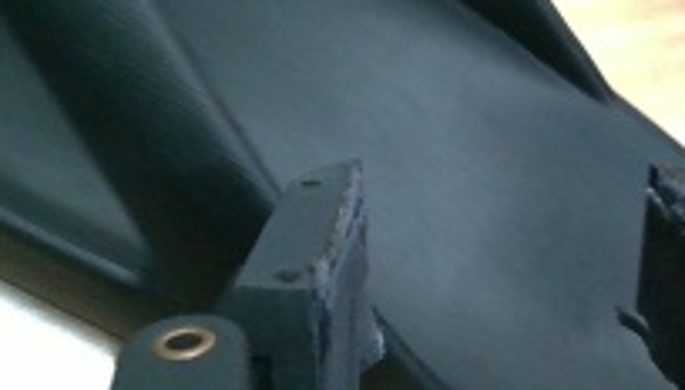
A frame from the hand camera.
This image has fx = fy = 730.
Prompt: How much extra distance from the camera does the spot at (454,314) have compared with the spot at (256,358) in inches? Just the number.
Response: 3.1

Prompt: Does the spot at (115,300) appear deeper in the image than the spot at (418,109)? Reply YES or NO.
Response: NO

Prompt: I'd like the distance from the camera to the spot at (213,344). Report lengths in inches. Just the number.
Response: 2.8

Prompt: For this image, is the spot at (283,152) less than 3.8 in away from the camera? Reply YES or NO.
Response: NO

Prompt: I want to know how far the spot at (320,85) is from the camera. Report lengths in inches. Just the number.
Response: 6.8

